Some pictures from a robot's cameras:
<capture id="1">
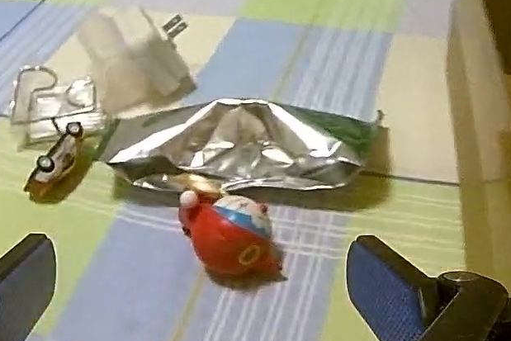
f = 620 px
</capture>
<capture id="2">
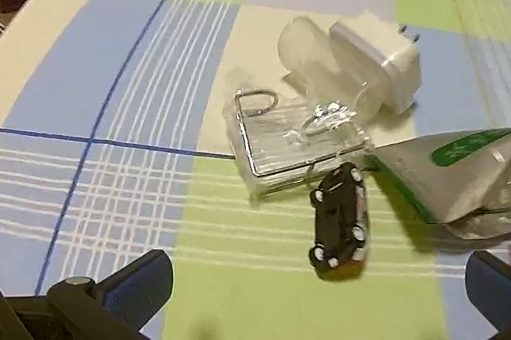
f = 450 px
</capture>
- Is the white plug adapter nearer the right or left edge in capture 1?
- Left
